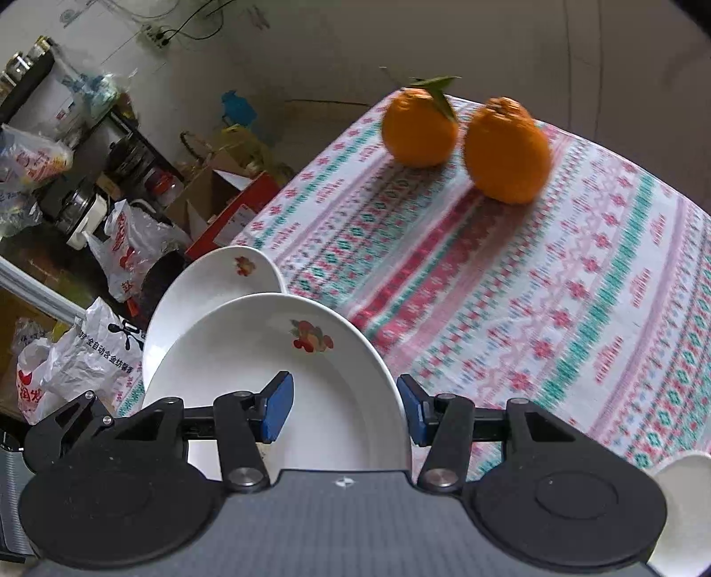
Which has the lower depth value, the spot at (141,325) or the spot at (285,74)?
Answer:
the spot at (141,325)
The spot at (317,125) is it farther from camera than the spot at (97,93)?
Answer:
yes
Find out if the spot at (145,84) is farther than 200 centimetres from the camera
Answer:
no
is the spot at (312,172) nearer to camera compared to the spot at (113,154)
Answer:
yes
